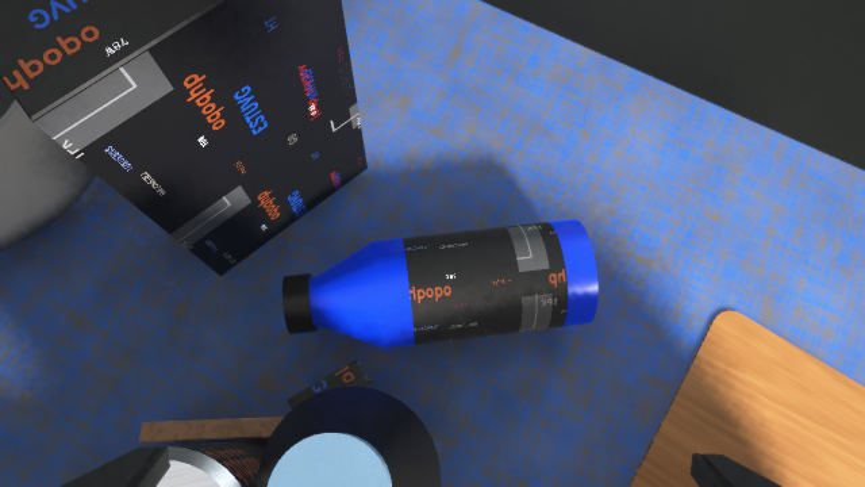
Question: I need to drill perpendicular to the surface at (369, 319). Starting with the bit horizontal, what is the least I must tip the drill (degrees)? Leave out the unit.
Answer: 43

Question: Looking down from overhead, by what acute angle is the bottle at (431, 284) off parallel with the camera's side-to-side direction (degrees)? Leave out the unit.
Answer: 7

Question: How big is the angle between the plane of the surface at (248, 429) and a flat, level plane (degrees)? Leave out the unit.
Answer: 1

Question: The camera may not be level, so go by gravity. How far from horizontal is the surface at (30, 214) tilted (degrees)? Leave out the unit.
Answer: 74

